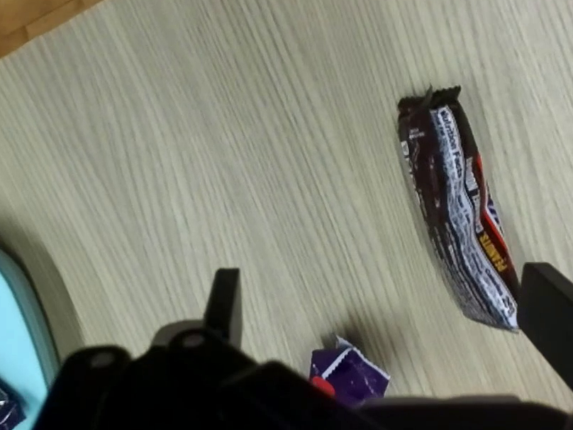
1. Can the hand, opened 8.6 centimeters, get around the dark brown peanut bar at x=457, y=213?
yes
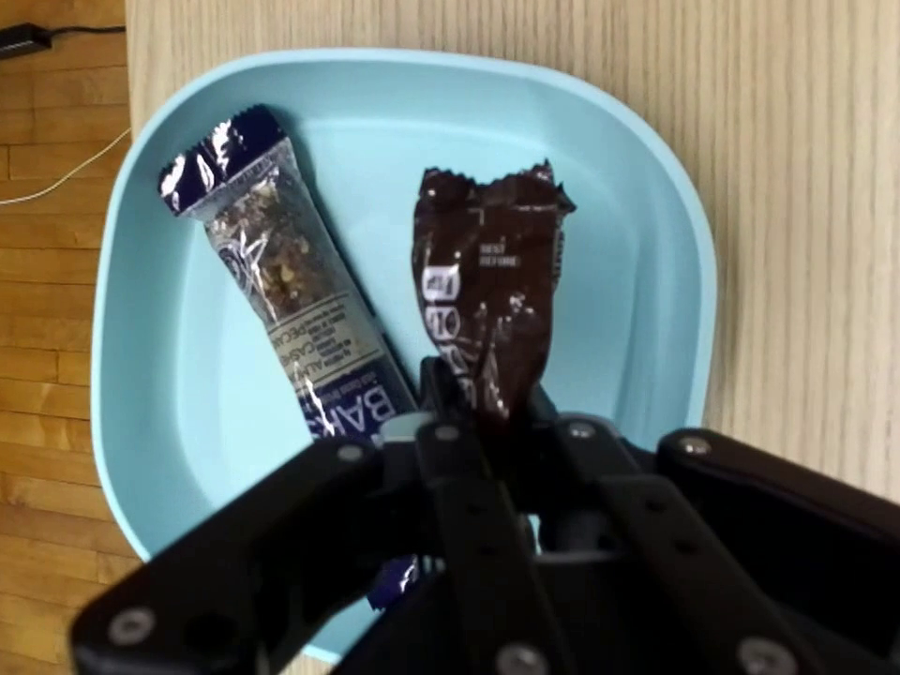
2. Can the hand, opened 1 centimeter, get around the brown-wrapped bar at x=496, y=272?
no
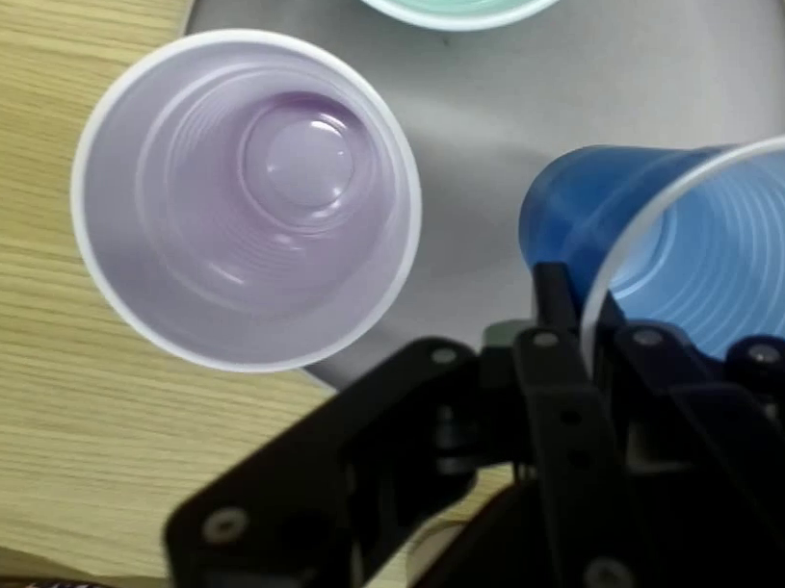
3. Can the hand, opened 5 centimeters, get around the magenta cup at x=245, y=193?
no
